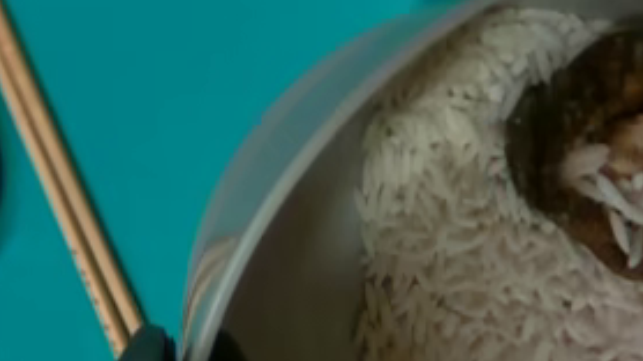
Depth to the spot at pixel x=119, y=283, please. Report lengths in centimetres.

Close to 29.5 centimetres.

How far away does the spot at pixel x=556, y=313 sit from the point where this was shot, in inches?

About 5.0 inches from the camera.

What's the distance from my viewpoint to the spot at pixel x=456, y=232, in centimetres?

12.5 centimetres or so.

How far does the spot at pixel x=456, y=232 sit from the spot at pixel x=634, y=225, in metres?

About 0.028 metres.

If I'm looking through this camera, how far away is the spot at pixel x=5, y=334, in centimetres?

34.0 centimetres, roughly.

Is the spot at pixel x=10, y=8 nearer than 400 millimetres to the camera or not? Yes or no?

yes

